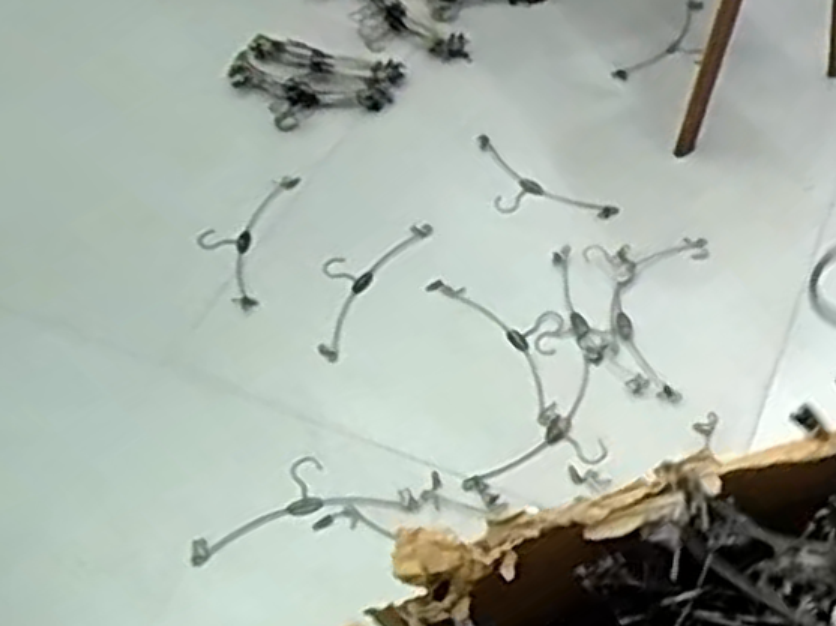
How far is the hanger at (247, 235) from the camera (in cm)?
158.1
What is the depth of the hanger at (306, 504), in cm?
130.3
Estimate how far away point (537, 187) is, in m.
1.615
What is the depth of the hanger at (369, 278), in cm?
152.6
